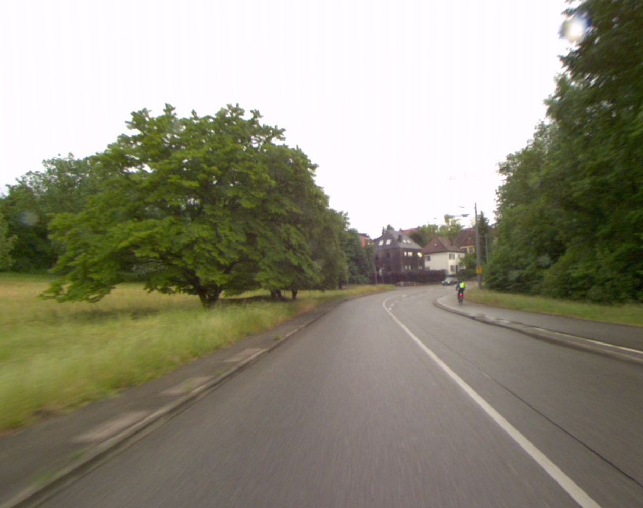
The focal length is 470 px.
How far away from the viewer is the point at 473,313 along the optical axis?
81.8ft

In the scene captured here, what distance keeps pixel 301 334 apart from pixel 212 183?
11.3 m

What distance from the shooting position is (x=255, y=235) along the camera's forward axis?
24.9 metres

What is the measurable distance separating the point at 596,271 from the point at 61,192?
249 feet

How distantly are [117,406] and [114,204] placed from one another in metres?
22.8

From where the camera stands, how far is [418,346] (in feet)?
41.9

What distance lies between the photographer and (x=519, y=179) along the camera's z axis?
177ft

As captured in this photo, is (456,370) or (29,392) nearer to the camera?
(29,392)

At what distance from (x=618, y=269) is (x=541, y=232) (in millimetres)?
17862

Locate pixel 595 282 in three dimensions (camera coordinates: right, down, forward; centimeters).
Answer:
(1578, 159, 2573)

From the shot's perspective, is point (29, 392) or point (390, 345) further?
point (390, 345)

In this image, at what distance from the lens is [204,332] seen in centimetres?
1295

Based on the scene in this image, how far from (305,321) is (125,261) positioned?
10461 mm

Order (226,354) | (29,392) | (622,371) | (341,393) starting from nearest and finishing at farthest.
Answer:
(29,392), (341,393), (622,371), (226,354)

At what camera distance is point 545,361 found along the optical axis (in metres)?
9.79

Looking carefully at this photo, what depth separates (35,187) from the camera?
7483 cm

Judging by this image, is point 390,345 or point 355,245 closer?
point 390,345

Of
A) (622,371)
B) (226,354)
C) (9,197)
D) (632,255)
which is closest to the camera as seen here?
(622,371)

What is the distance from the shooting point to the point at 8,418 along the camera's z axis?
18.3 feet

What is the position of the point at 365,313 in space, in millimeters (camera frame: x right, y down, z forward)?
(2807, 3625, 28538)

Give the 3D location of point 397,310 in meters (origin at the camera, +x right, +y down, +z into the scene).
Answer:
(4.98, 3.67, 29.69)

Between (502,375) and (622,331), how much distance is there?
725 cm

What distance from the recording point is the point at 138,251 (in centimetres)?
2398
